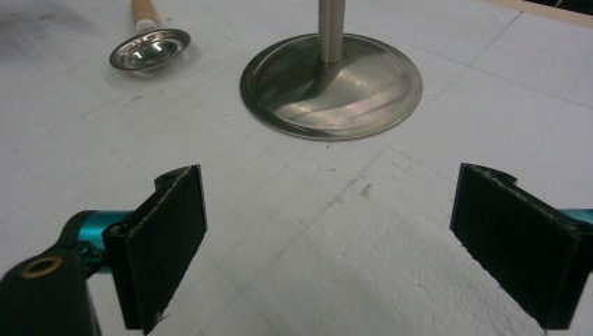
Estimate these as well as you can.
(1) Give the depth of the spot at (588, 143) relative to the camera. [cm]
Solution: 18.7 cm.
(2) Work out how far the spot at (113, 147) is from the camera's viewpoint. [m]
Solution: 0.212 m.
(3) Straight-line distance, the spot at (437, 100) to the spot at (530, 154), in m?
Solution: 0.069 m.
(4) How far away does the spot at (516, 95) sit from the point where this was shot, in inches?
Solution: 8.7 in.
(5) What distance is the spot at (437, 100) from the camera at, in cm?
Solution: 22.3 cm.
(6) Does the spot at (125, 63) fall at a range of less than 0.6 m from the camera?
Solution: Yep.
